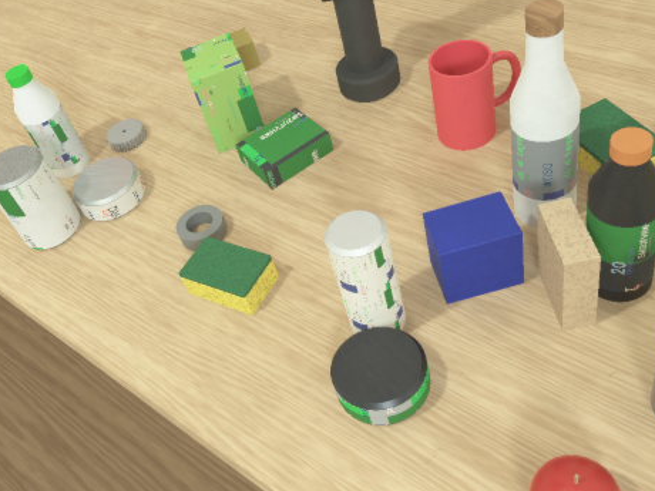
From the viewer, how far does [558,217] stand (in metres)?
0.670

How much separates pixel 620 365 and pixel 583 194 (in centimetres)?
20.4

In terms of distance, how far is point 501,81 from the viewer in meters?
0.951

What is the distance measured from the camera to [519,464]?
63.1 cm

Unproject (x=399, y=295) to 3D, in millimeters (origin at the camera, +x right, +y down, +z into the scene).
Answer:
(65, 45, 708)

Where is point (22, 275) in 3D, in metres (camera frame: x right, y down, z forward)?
(-0.362, 0.035, 0.899)

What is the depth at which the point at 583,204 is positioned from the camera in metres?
0.798

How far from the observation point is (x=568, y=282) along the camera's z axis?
654 mm

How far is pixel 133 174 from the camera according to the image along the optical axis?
926 mm

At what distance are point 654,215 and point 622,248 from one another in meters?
0.039

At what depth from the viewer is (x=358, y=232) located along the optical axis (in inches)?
25.58

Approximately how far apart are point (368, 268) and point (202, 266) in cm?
22.0

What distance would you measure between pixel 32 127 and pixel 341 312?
470mm

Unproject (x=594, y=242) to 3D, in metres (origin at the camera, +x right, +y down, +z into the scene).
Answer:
(0.227, -0.002, 0.676)

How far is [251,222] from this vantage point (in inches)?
34.57

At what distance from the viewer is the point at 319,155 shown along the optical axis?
3.023 feet
